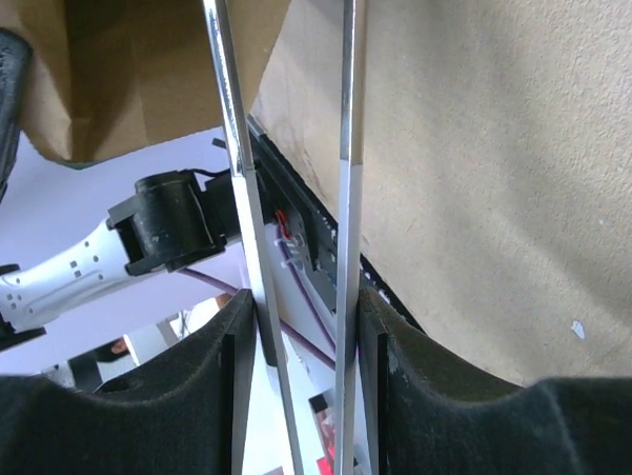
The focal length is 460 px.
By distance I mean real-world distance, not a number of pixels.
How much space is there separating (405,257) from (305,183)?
0.540 ft

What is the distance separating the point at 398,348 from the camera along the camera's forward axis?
92 millimetres

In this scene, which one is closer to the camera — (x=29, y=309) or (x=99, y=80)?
(x=99, y=80)

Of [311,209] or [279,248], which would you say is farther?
[279,248]

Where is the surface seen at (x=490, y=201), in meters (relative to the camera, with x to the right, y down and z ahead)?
(0.059, -0.012, 0.153)

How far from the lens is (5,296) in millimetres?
476

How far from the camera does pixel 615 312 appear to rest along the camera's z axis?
0.394ft

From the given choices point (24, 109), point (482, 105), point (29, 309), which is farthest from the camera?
point (29, 309)

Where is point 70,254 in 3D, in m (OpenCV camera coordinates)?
(-0.242, 0.017, 0.444)

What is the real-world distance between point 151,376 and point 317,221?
0.989 feet

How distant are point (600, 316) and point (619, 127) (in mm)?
55

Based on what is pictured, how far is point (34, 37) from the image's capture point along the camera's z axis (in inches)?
6.30

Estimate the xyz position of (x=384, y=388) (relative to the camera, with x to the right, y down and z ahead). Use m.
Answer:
(0.013, 0.030, 0.089)

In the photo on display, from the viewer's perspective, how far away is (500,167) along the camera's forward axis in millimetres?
142

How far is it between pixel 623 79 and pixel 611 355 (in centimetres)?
7.7

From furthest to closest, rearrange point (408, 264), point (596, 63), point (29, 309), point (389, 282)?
point (29, 309) → point (389, 282) → point (408, 264) → point (596, 63)

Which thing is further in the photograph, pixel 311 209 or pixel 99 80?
pixel 311 209

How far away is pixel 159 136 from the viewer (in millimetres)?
190

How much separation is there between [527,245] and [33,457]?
5.60 inches

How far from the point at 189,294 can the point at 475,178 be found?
1011 mm

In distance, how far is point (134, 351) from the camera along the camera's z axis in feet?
3.931

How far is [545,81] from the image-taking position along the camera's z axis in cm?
11.3

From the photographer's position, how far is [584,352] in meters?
0.137
